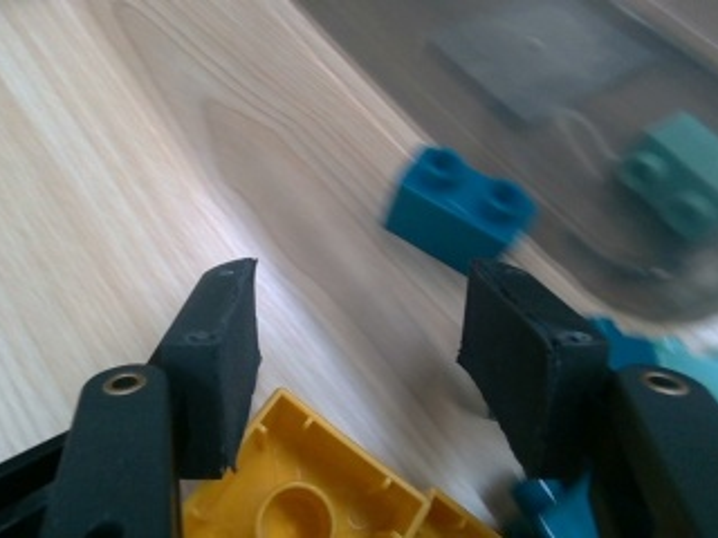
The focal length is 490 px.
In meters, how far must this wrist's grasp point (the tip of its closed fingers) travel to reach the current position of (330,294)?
0.010

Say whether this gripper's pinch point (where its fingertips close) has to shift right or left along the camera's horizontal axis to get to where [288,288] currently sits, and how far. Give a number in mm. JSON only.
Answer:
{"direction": "left", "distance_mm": 18}

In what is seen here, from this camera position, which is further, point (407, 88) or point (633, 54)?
point (633, 54)

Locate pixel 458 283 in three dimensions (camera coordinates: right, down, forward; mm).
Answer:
(25, 4, 128)

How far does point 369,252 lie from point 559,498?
69mm

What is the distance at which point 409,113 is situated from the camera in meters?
0.156

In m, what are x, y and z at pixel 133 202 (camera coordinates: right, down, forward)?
(-0.060, -0.018, 0.124)

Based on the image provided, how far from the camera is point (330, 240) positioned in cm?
12.8

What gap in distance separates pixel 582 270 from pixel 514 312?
66mm

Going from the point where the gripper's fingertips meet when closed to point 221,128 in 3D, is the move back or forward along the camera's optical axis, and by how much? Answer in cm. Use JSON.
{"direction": "forward", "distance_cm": 2.9}

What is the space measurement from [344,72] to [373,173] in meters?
0.043

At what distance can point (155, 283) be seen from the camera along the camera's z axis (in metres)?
0.114

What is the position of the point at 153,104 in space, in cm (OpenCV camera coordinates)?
(-6.2, -5.0, 14.2)

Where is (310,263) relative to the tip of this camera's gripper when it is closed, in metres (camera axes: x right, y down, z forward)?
(-0.012, -0.010, 0.011)

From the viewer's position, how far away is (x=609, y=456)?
0.224ft

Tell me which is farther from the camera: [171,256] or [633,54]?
[633,54]

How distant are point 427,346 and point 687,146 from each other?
0.300ft

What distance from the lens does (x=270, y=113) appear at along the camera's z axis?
147 millimetres

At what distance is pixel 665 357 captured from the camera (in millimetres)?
105

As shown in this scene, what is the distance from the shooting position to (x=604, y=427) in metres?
0.070

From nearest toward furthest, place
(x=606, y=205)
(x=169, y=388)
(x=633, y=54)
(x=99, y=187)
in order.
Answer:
(x=169, y=388) < (x=99, y=187) < (x=606, y=205) < (x=633, y=54)

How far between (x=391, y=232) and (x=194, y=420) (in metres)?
0.077

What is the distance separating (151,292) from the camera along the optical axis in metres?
0.113

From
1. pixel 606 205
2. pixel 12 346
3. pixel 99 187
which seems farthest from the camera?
pixel 606 205

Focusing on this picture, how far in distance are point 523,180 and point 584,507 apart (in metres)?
0.094

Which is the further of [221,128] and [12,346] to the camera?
[221,128]

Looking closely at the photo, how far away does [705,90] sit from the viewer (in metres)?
0.182
